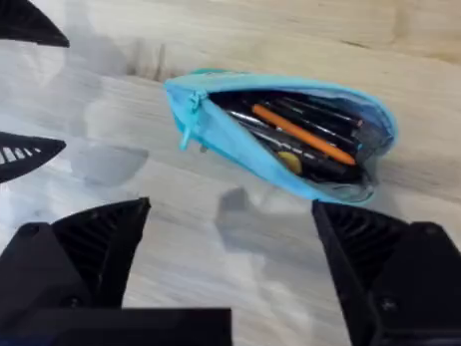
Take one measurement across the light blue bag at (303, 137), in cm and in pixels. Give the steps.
Actual size: about 21.9 cm
Edges: (173, 113), (384, 153)
Size in pixels = sqrt((384 - 173)^2 + (153 - 113)^2) = 215 px
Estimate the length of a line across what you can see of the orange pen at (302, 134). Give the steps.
Actual size: about 11.1 cm
Edges: (252, 107), (352, 162)
Size in pixels = sqrt((352 - 252)^2 + (162 - 107)^2) = 114 px
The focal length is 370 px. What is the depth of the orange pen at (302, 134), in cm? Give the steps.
Depth = focal length * actual size / size in pixels = 370 * 11.1 / 114 = 36.0 cm
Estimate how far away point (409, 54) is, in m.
0.379
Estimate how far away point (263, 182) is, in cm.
40.8
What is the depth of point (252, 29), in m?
0.413
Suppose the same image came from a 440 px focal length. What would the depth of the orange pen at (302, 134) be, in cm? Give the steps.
Depth = focal length * actual size / size in pixels = 440 * 11.1 / 114 = 42.8 cm
